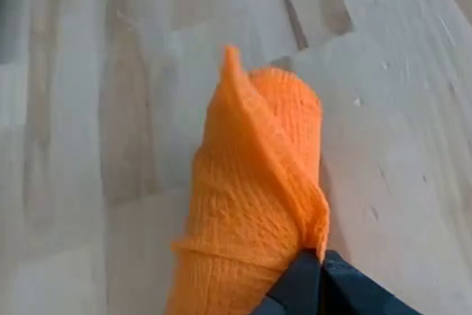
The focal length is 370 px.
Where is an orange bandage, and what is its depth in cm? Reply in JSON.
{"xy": [255, 213], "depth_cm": 11.0}
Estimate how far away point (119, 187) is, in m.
0.16
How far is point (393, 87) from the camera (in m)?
0.15
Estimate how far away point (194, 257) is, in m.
0.11
